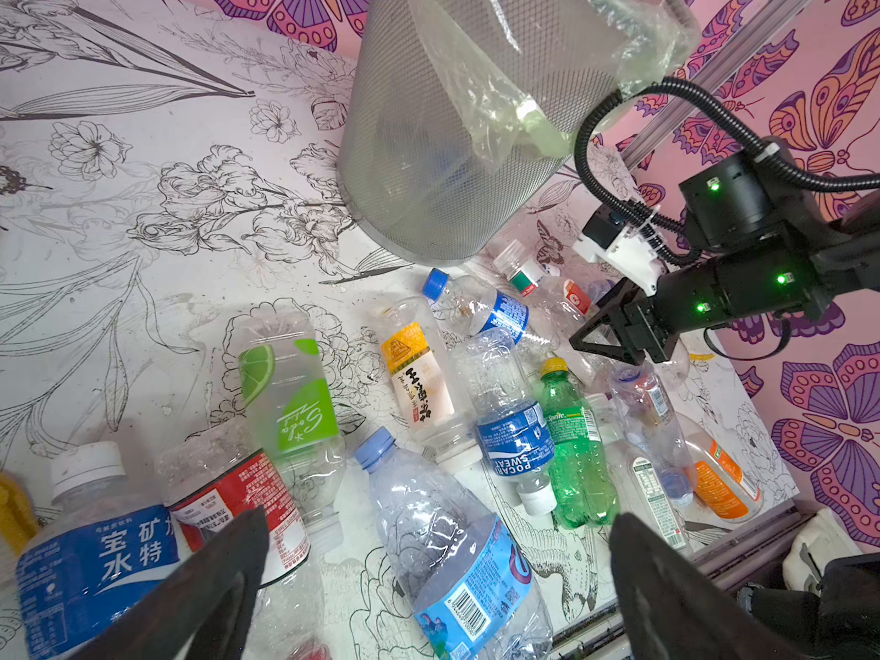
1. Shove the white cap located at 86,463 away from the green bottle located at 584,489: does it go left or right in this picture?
left
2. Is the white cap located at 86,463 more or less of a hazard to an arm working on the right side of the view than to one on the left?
less
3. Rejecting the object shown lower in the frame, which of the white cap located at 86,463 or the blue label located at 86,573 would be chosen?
the white cap
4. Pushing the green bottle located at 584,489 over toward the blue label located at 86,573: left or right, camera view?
left
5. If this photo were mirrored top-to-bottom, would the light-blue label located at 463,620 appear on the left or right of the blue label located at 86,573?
right
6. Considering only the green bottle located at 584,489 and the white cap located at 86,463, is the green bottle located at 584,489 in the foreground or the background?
the background
